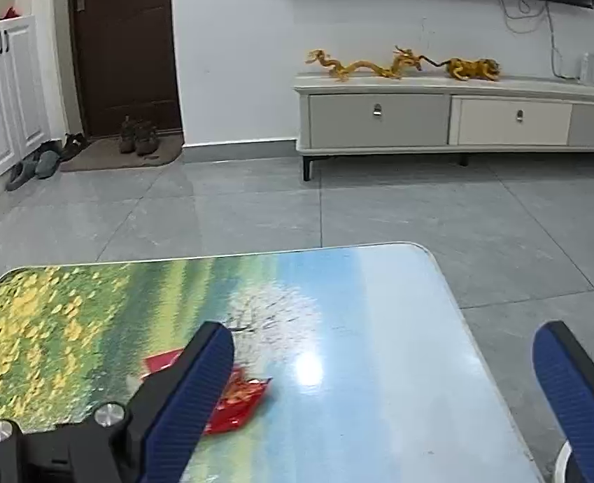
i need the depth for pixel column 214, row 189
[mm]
1839 mm

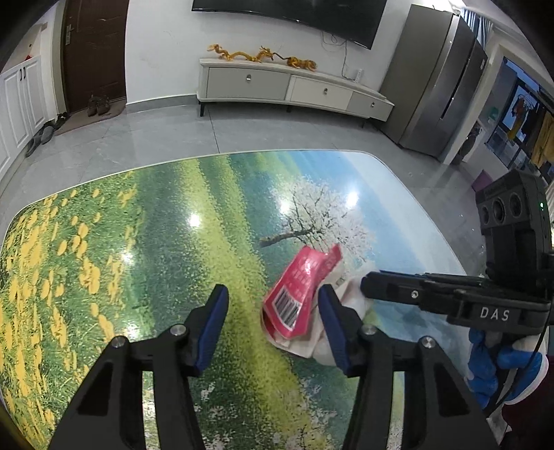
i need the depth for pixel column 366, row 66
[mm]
1484 mm

